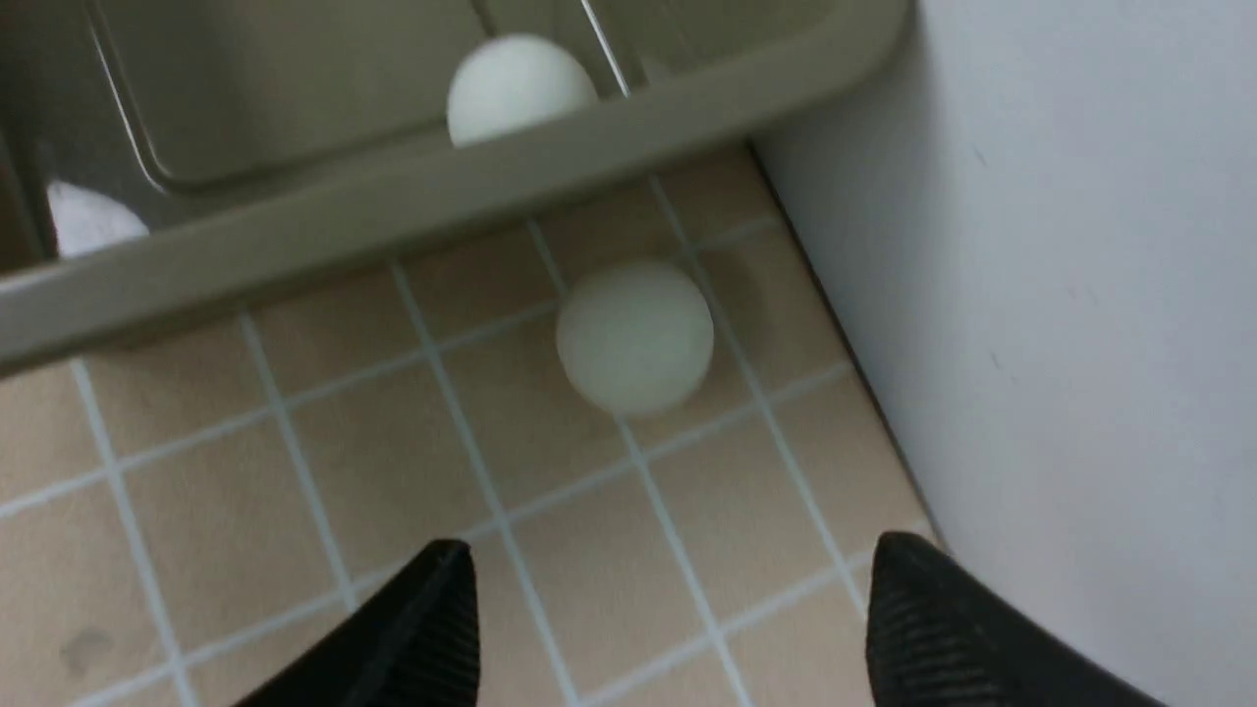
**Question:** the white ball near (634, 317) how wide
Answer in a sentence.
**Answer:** From the image, the width of the white ball near (634, 317) is estimated at 0.041 m.

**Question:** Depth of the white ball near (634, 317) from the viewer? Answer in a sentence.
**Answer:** The camera sees the white ball near (634, 317) at a depth of 0.232 m.

